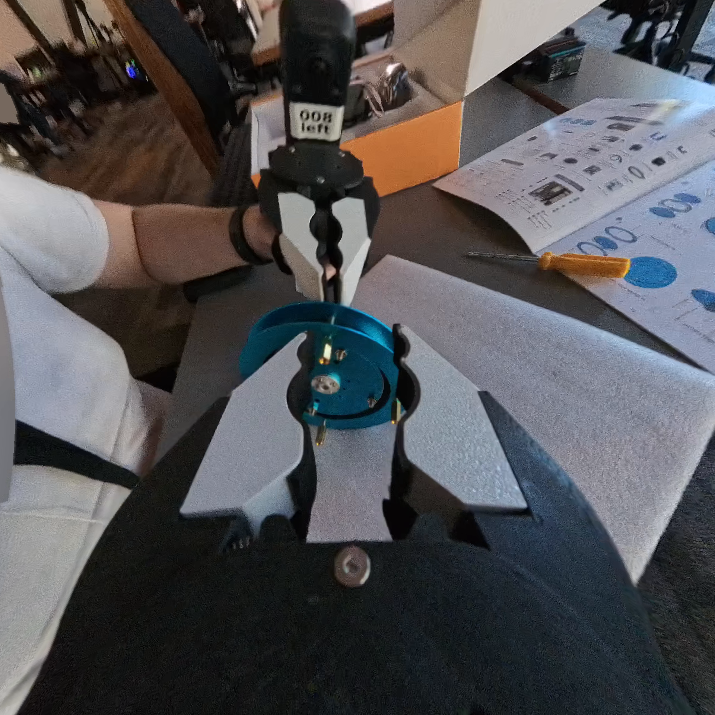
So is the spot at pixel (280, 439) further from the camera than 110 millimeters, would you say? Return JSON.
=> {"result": false}
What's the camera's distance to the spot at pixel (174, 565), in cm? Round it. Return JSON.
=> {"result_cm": 5}
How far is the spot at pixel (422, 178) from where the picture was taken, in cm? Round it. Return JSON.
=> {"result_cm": 44}
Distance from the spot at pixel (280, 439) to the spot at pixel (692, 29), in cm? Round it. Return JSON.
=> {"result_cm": 226}
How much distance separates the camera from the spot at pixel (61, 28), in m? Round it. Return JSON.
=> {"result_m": 4.35}
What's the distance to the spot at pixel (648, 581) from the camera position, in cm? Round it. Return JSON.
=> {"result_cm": 21}
